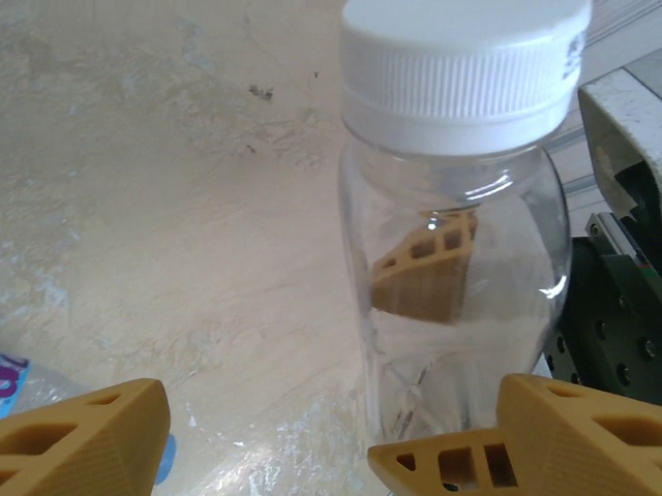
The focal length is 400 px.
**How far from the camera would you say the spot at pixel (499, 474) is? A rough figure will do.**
approx. 0.10 m

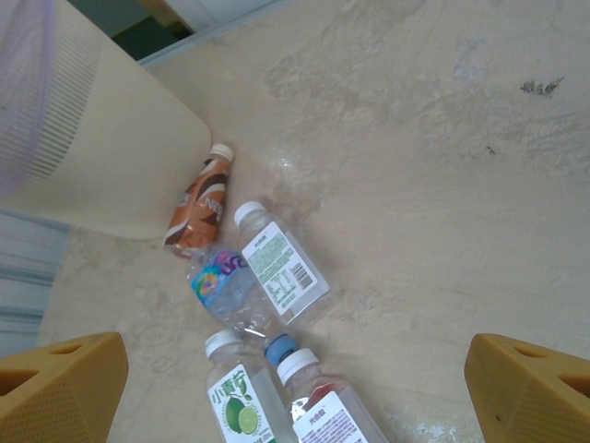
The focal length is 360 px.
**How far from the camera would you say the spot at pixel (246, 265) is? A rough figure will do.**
approx. 0.41 m

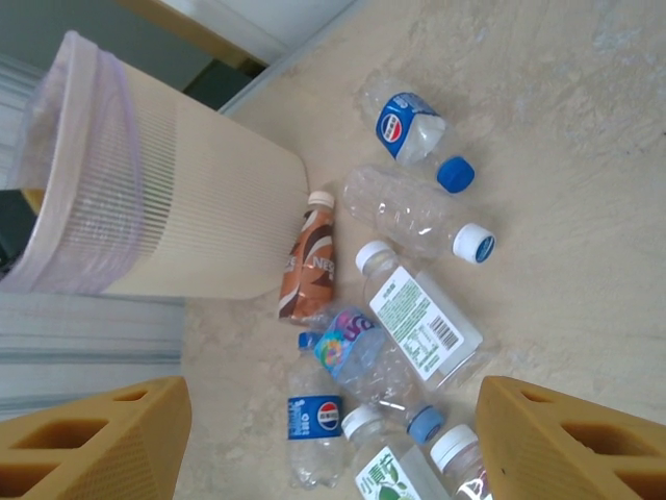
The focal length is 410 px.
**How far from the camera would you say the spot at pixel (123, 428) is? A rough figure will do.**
approx. 0.07 m

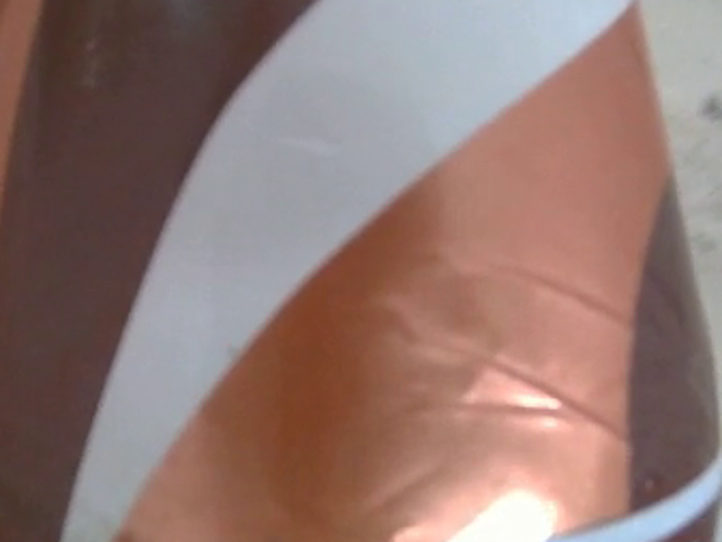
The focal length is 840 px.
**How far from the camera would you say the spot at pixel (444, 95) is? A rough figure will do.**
approx. 0.06 m

